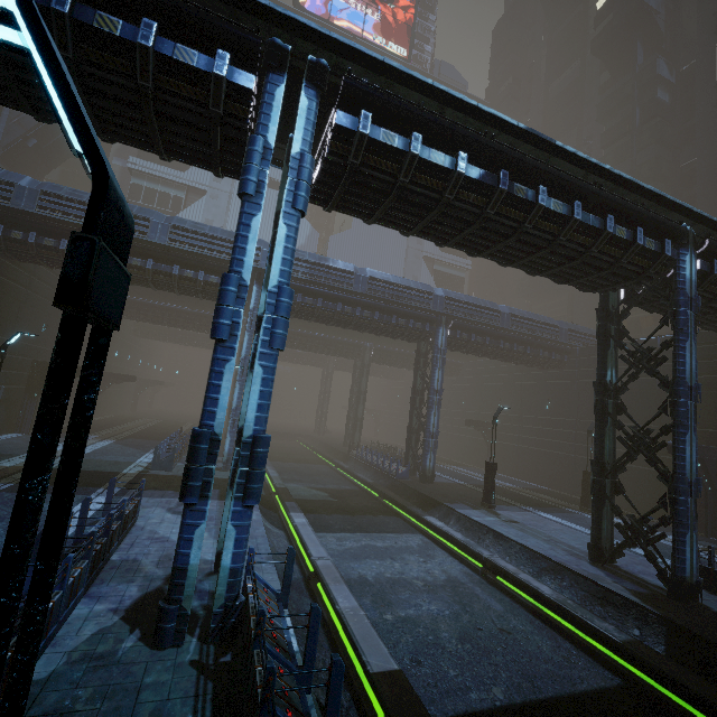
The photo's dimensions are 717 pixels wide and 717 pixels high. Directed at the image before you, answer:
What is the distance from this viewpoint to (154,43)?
6898 mm

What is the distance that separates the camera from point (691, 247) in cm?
1229

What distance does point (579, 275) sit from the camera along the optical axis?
1288 centimetres

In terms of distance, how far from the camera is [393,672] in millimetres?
6758

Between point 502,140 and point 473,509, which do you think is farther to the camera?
point 473,509

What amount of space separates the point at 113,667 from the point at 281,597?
3015 mm

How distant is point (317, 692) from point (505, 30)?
3795 inches

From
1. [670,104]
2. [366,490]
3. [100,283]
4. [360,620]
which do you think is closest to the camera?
[100,283]

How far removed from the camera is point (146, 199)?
144 ft

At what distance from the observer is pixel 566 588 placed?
11984 millimetres

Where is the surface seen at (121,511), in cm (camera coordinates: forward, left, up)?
(947, 626, -404)

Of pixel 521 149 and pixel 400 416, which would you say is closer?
pixel 521 149

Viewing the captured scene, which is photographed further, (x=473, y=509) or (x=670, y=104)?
(x=670, y=104)

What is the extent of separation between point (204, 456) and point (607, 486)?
14424 mm

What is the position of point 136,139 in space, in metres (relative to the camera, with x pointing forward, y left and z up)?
(8.78, 5.45, 5.36)

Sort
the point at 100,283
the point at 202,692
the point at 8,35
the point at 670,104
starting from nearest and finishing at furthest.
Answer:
1. the point at 100,283
2. the point at 8,35
3. the point at 202,692
4. the point at 670,104

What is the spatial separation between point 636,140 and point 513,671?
5296 centimetres

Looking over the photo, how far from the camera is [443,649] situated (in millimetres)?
8812

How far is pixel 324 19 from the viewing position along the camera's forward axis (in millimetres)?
53312

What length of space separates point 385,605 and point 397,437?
48.2 m

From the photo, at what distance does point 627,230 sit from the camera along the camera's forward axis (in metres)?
11.3

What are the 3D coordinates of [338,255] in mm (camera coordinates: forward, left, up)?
(51031, 2791, 14592)

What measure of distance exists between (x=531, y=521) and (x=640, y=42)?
5713cm
